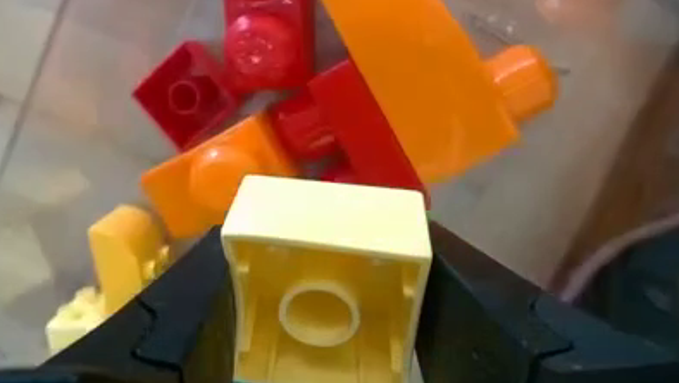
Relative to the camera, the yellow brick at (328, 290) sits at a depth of 9.0 cm.
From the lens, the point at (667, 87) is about 22.6 cm away.
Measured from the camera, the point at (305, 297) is 9.5 cm away.
